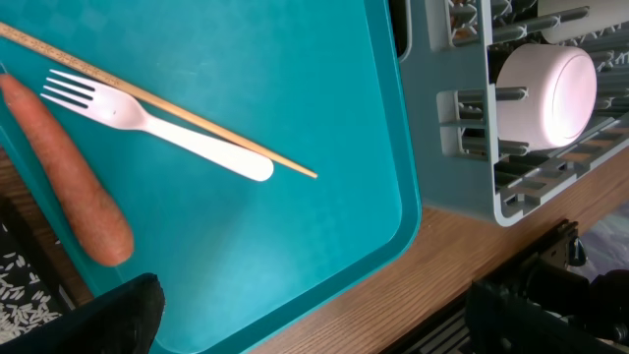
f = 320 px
(1) Which way must the camera pan, left or right, for the carrot @ x=99, y=225 to leave the frame without ever passing the middle?
Solution: right
(2) To reach the carrot @ x=99, y=225 from the image centre, should the gripper move away from or towards the image's right edge?
Solution: away from
(3) Cutting away the image from the top down, is the chopstick @ x=16, y=35 gone before the carrot @ x=99, y=225?
Solution: yes
(4) If the photo is cropped starting at the lower edge, would the chopstick @ x=16, y=35 be removed before the carrot @ x=99, y=225?
Solution: no
